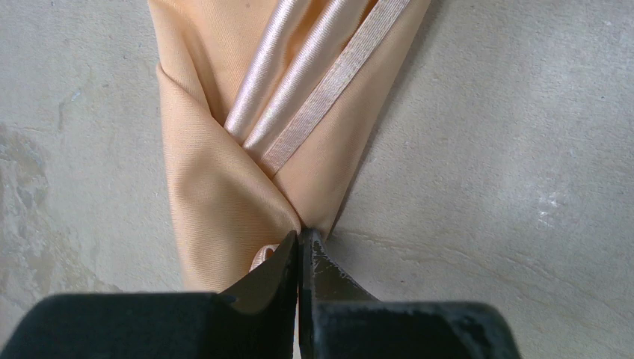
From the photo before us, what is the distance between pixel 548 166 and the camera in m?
0.119

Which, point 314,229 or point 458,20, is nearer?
point 458,20

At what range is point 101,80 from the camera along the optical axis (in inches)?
6.64

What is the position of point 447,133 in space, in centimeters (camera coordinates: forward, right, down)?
(12.6, 5.0, -1.9)

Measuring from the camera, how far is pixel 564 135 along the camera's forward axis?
4.53 inches

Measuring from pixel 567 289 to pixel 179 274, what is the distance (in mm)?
190

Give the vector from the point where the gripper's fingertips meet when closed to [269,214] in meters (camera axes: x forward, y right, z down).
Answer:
(-0.010, -0.015, -0.011)

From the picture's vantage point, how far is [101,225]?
0.195 m

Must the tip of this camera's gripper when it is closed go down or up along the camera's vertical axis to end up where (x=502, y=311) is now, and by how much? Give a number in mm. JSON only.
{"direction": "down", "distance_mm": 30}

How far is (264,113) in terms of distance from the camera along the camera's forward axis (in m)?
0.127

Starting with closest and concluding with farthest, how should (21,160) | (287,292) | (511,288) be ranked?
(287,292)
(511,288)
(21,160)

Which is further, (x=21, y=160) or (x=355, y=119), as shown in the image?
(x=21, y=160)

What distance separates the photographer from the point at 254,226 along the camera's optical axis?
13.8 centimetres

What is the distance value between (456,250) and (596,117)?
0.228ft

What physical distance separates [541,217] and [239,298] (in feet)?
0.382

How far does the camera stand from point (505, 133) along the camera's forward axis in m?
0.120

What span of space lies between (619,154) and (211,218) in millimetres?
153

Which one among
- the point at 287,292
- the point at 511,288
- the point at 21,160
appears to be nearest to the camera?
the point at 287,292

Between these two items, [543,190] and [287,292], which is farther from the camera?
[543,190]

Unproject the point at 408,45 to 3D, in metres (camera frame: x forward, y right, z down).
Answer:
(0.118, 0.032, -0.050)

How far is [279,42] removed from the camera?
4.66 inches

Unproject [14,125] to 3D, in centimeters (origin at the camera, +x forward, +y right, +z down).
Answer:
(19.6, -18.9, -3.5)

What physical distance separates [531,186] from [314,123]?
87 mm

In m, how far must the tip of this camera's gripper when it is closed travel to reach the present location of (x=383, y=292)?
0.046

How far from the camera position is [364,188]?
0.142 m

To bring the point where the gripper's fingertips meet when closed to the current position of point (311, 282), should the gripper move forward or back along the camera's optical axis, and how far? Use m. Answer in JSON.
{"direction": "back", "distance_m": 0.060}

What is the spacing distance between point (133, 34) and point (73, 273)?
16.3cm
